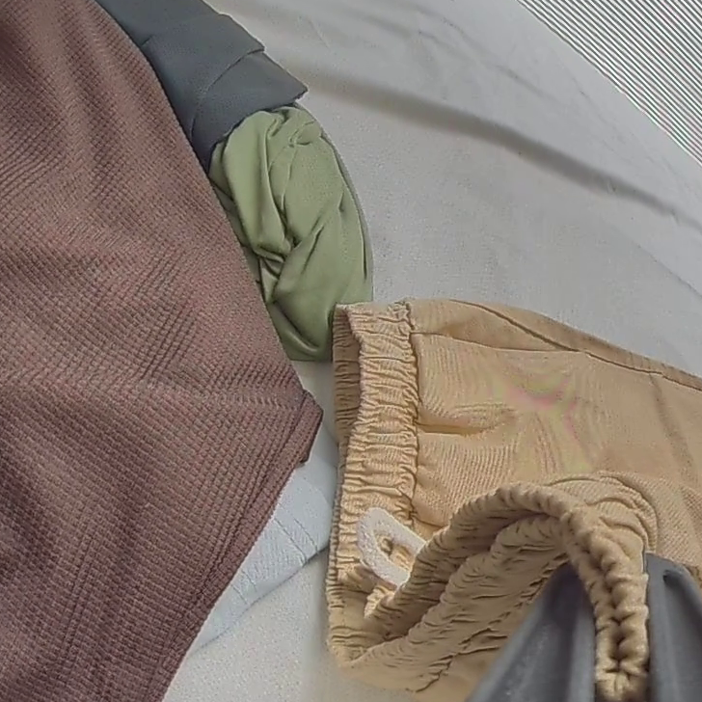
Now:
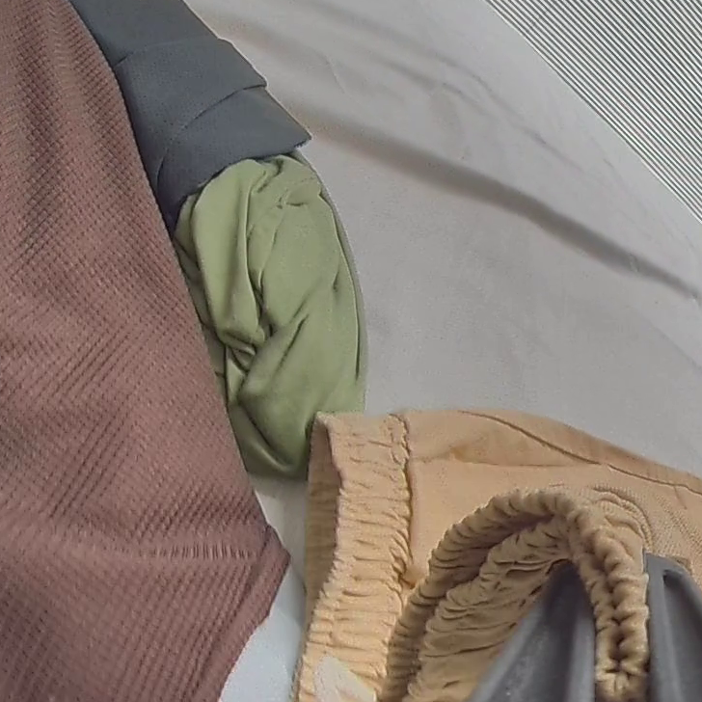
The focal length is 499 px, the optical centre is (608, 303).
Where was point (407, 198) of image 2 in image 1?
[394, 135]
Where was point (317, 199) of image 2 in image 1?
[319, 139]
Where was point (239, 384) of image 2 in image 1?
[273, 286]
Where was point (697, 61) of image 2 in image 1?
out of view
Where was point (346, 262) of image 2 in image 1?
[348, 189]
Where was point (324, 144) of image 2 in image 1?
[317, 93]
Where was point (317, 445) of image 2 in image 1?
[338, 328]
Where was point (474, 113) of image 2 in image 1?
[449, 55]
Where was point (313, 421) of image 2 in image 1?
[334, 311]
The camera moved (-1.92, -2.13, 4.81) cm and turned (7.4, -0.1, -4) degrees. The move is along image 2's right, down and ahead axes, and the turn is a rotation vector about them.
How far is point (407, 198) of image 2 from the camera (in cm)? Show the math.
Match in image 1: (394, 135)
Lens distortion: too large to triangulate
Depth ~ 32.6 cm
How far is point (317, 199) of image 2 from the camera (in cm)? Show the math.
Match in image 1: (319, 139)
Lens distortion: too large to triangulate
Depth ~ 21.6 cm
